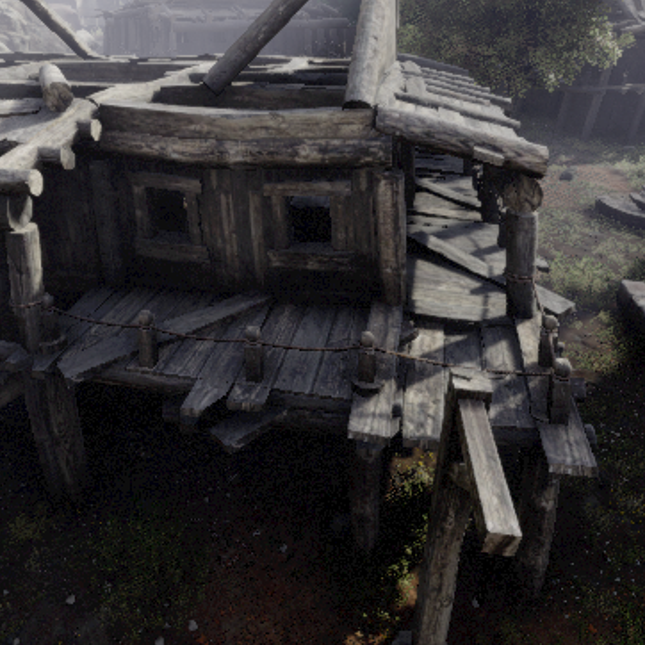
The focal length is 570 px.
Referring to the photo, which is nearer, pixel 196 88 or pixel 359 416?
pixel 359 416

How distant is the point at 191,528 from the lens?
903 centimetres

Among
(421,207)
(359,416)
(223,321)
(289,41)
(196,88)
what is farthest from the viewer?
(289,41)

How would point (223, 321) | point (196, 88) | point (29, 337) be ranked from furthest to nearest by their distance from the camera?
point (196, 88), point (223, 321), point (29, 337)

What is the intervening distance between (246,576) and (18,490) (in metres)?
4.12

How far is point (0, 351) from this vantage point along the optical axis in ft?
26.6

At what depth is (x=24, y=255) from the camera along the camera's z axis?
7408mm

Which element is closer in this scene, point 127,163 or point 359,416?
point 359,416

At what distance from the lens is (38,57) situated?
1705cm

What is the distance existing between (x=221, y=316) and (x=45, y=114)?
406cm

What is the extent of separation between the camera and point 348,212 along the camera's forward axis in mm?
8701

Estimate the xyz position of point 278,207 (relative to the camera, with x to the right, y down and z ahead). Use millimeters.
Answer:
(-704, -1818, 8758)

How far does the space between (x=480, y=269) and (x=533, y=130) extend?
23.6m

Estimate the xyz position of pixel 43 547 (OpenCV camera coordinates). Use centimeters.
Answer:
(-417, 332, 848)

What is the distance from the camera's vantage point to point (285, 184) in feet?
27.9

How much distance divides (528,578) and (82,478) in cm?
672

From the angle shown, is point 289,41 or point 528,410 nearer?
point 528,410

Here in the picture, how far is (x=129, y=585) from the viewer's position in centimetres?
781

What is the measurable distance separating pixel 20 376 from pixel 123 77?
9771mm

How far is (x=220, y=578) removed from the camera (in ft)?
27.4

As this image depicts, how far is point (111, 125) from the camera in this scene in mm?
8673

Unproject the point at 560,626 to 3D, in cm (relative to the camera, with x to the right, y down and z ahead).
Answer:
(306, 392, 813)

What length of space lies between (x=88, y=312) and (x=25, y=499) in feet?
10.6
